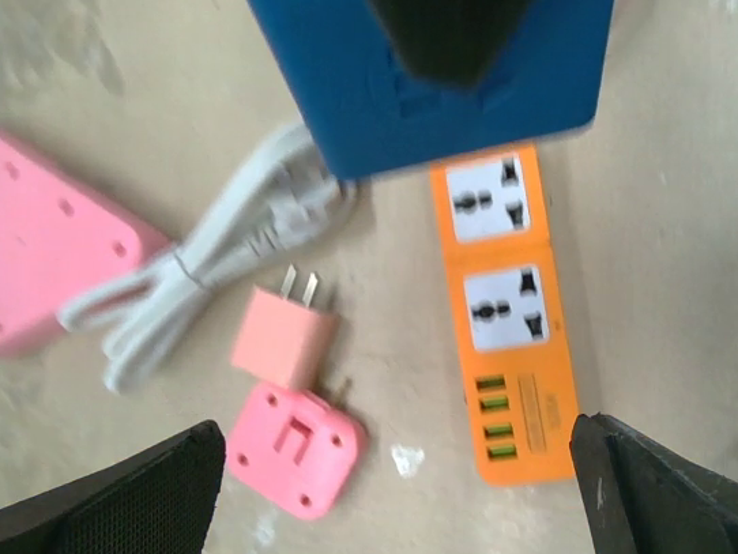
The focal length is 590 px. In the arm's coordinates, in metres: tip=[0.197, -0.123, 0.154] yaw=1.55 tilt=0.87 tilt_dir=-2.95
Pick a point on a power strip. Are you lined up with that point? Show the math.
Power strip: pixel (488, 184)
Spot straight below the gripper: (484, 387)
Offset right in the picture ≈ 0.002 m
Offset up in the picture ≈ 0.090 m
Picture right, in the arm's axes = (cos(yaw), sin(yaw)) = (cos(1.55), sin(1.55)) = (0.021, 1.000)
Picture up, in the arm's axes = (-sin(yaw), cos(yaw)) = (-1.000, 0.021)
Move = offset right × picture right + offset up × picture up = 0.002 × (0.021, 1.000) + 0.090 × (-1.000, 0.021) = (-0.090, 0.004) m
Goal = tip + move = (0.197, -0.123) + (-0.090, 0.004) = (0.107, -0.119) m
Length of the move = √((-0.090)² + 0.004²) = 0.090 m
Lined up (within 0.02 m)? 0.090 ≥ 0.02, so no
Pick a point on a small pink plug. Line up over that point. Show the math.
Small pink plug: pixel (296, 438)
Spot straight below the gripper: (484, 387)
Offset right in the picture ≈ -0.097 m
Offset up in the picture ≈ -0.030 m
Picture right, in the arm's axes = (cos(yaw), sin(yaw)) = (cos(1.55), sin(1.55)) = (0.021, 1.000)
Picture up, in the arm's axes = (-sin(yaw), cos(yaw)) = (-1.000, 0.021)
Move = offset right × picture right + offset up × picture up = -0.097 × (0.021, 1.000) + (-0.030) × (-1.000, 0.021) = (0.028, -0.098) m
Goal = tip + move = (0.197, -0.123) + (0.028, -0.098) = (0.225, -0.221) m
Length of the move = √(0.028² + (-0.098)²) = 0.102 m
Lined up already (within 0.02 m)? 0.102 ≥ 0.02, so no
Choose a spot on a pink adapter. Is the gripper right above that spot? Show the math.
Pink adapter: pixel (38, 238)
Spot straight below the gripper: (484, 387)
Offset right in the picture ≈ -0.238 m
Offset up in the picture ≈ 0.073 m
Picture right, in the arm's axes = (cos(yaw), sin(yaw)) = (cos(1.55), sin(1.55)) = (0.021, 1.000)
Picture up, in the arm's axes = (-sin(yaw), cos(yaw)) = (-1.000, 0.021)
Move = offset right × picture right + offset up × picture up = -0.238 × (0.021, 1.000) + 0.073 × (-1.000, 0.021) = (-0.078, -0.236) m
Goal = tip + move = (0.197, -0.123) + (-0.078, -0.236) = (0.119, -0.359) m
Length of the move = √((-0.078)² + (-0.236)²) = 0.249 m
Lined up (within 0.02 m)? 0.249 ≥ 0.02, so no
